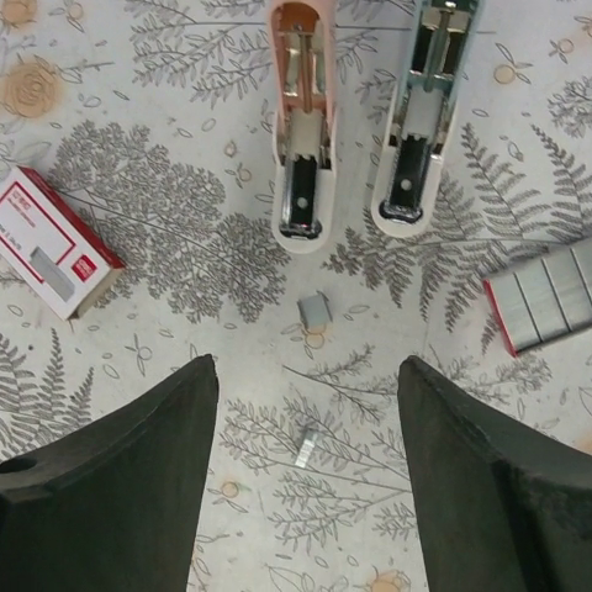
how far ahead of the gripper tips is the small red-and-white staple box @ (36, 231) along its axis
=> About 0.104 m.
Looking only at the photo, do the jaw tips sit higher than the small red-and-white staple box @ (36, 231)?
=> No.
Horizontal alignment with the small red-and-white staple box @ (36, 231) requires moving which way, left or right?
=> Left, as far as I can tell.
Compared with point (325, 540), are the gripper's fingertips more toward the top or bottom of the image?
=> The gripper's fingertips are closer to the top edge than point (325, 540).
